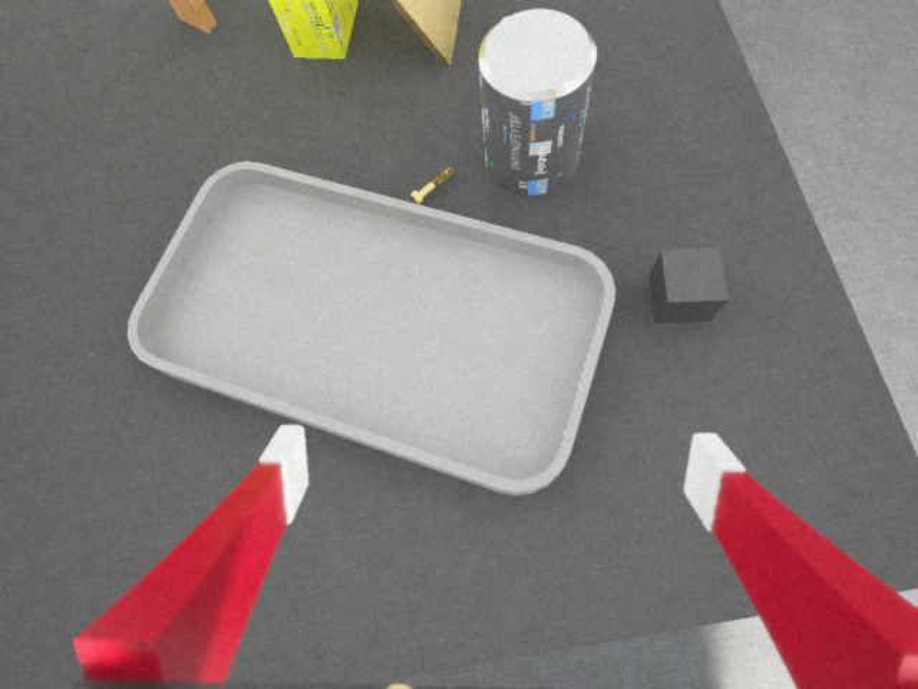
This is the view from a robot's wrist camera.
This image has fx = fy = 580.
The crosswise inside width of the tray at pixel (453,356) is 16.2 centimetres.
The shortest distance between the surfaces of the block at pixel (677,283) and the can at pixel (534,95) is 9.7 centimetres.
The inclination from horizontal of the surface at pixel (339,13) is 90 degrees.
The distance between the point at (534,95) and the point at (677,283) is 15.1 centimetres.
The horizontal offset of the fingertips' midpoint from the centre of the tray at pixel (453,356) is 16.9 centimetres.
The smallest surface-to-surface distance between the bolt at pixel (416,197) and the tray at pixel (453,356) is 1.1 centimetres.
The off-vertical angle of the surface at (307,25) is 0 degrees.
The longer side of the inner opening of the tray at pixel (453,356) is 31.4 centimetres.
